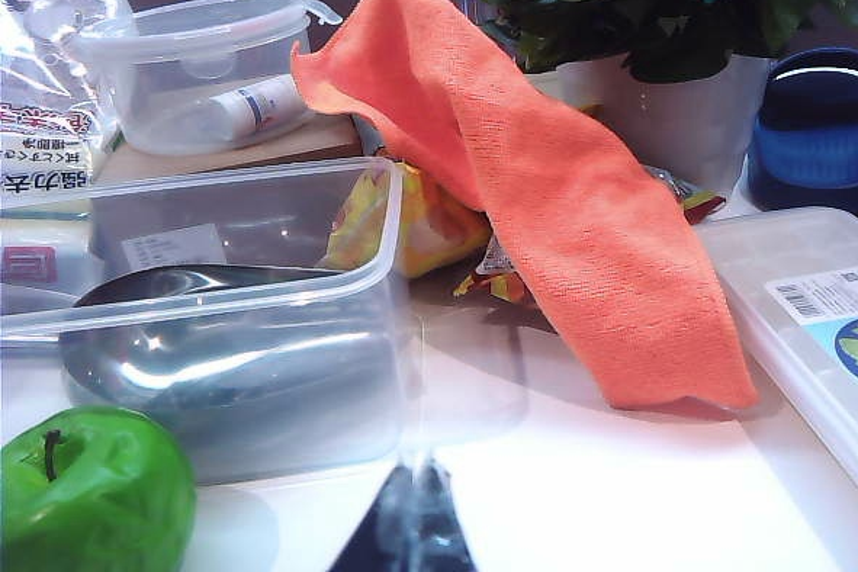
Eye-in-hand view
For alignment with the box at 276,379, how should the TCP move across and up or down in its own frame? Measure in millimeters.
To line the gripper up with the box at 276,379 in its own frame, it should move 74 millimetres to the left and 93 millimetres down.
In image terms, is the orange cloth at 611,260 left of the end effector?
no
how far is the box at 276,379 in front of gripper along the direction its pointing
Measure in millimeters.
It's 148 millimetres.
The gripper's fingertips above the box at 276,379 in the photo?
No.
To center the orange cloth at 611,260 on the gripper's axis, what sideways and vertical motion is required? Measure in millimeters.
Move the gripper 76 millimetres to the right and 59 millimetres down.
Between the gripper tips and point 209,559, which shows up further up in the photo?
In the photo, the gripper tips appear further up.
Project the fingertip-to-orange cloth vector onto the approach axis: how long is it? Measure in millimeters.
The orange cloth: 193 millimetres.
